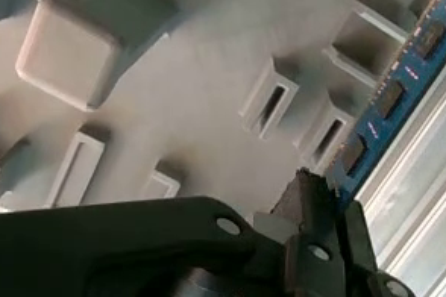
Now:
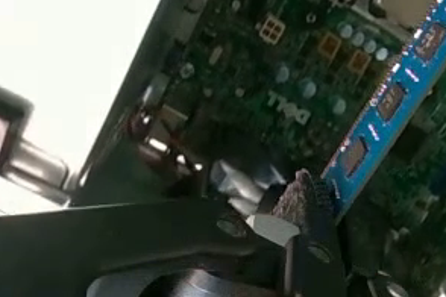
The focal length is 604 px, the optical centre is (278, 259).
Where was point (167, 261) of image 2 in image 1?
on the gripper
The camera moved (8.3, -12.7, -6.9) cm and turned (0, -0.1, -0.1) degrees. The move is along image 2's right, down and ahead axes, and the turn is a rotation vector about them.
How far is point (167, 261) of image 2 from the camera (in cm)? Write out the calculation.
Same point in image 1: it moves with the camera, so can't triangulate
Depth by eye ≈ 10.3 cm
